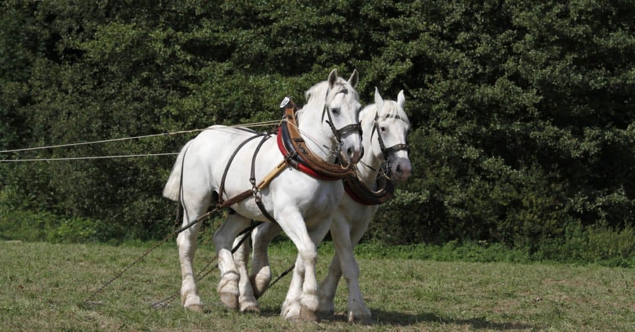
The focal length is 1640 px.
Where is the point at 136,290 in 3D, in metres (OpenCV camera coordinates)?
(-2.09, 1.44, 18.94)

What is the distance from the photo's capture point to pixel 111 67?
43125 millimetres

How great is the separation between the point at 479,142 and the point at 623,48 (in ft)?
13.4

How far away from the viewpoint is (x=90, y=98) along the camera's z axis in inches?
1688

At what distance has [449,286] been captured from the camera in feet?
70.4

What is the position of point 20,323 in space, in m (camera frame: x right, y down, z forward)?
(-2.34, 1.23, 12.91)

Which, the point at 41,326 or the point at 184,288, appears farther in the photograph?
the point at 184,288

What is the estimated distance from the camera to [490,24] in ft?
126

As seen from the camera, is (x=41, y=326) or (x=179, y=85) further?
(x=179, y=85)

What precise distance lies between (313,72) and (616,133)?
23.4 ft

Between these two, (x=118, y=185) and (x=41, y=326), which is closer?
(x=41, y=326)

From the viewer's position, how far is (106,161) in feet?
129

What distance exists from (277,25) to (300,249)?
26.6 metres

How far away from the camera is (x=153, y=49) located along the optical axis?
4219 cm

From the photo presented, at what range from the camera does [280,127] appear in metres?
15.0

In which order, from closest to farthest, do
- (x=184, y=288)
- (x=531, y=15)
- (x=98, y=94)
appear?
1. (x=184, y=288)
2. (x=531, y=15)
3. (x=98, y=94)

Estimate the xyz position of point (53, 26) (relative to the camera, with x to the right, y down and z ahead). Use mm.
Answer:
(-7711, -4068, 47812)

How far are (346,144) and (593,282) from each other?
1155cm

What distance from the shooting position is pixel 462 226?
3656cm

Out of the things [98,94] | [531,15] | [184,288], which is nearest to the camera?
[184,288]

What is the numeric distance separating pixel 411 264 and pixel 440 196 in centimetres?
825

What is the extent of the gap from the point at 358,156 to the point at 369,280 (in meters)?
9.10

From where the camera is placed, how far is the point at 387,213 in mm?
36062
